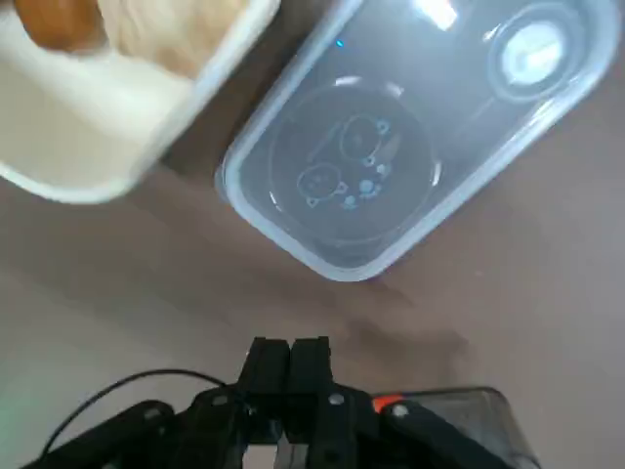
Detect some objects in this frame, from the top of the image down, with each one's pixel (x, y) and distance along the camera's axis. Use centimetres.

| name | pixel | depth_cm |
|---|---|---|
| brown egg | [69, 25] | 13.6 |
| clear plastic container | [390, 116] | 19.1 |
| white tray | [87, 129] | 14.7 |

